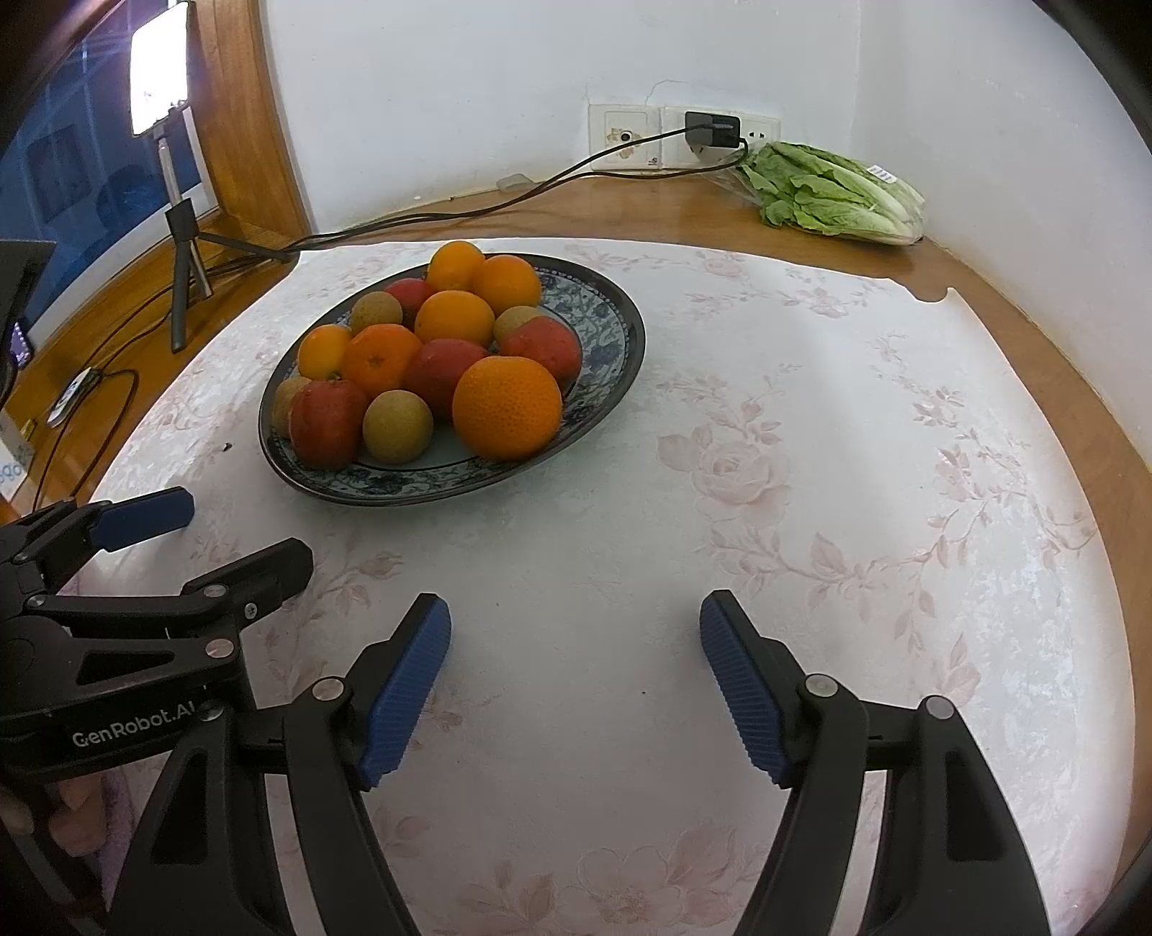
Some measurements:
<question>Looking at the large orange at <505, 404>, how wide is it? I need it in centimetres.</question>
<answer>3.5</answer>
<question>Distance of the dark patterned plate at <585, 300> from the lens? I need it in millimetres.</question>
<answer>207</answer>
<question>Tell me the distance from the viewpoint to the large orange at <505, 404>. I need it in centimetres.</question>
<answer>12.9</answer>
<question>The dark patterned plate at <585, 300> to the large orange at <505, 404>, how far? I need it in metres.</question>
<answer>0.106</answer>
